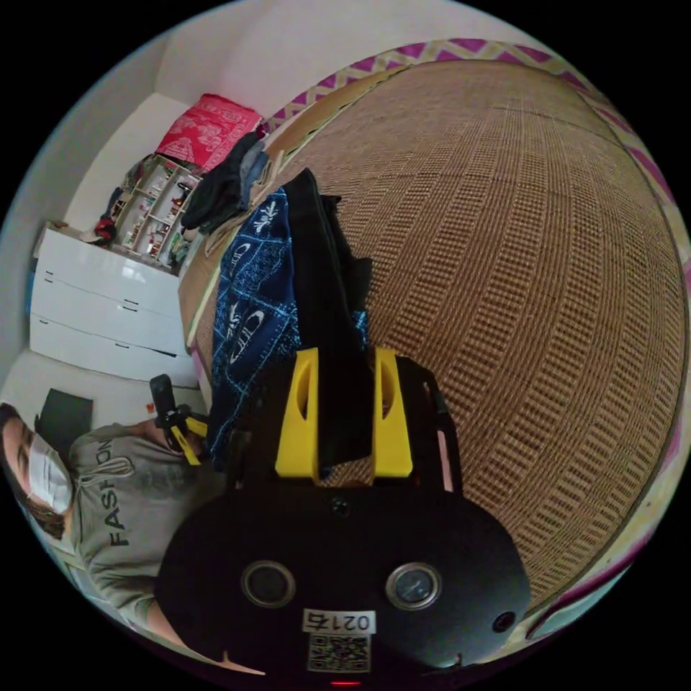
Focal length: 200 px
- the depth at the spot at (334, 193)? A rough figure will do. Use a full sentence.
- Measured from the camera, the spot at (334, 193) is 10in away.
